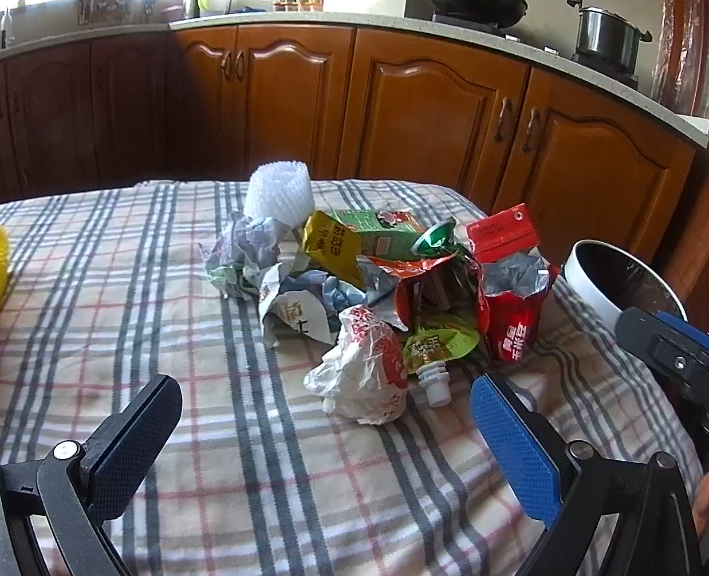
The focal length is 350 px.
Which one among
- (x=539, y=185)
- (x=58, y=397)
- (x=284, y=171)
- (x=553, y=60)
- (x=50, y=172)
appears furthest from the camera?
(x=50, y=172)

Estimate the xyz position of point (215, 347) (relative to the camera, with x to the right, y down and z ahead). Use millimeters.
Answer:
(-91, 40, 218)

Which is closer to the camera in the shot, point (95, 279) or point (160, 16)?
point (95, 279)

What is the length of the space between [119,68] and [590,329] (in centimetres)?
156.4

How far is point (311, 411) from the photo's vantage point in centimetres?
19.7

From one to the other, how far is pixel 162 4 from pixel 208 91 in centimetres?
80.2

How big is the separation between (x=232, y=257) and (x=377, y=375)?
0.14 m

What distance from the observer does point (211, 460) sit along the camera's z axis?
157mm

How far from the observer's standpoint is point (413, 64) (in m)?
0.73

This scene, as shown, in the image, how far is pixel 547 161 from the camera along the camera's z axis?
693 millimetres

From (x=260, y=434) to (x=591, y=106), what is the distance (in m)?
0.84

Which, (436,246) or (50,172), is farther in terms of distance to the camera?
(50,172)

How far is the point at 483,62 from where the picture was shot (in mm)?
646

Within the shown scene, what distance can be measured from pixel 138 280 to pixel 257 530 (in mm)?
217

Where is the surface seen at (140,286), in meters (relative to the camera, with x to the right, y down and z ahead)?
(-0.171, 0.000, 0.248)

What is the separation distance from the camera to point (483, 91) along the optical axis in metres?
0.69

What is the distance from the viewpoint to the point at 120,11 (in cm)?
98.0

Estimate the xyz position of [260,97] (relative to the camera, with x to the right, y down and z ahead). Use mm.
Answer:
(-293, -614, 989)

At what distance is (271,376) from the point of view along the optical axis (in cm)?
21.2

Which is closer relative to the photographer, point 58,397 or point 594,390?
point 58,397

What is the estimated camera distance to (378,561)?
12.9 centimetres

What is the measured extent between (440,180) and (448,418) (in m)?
0.76

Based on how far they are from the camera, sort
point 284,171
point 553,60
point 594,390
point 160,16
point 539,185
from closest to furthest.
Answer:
point 594,390 < point 284,171 < point 553,60 < point 539,185 < point 160,16
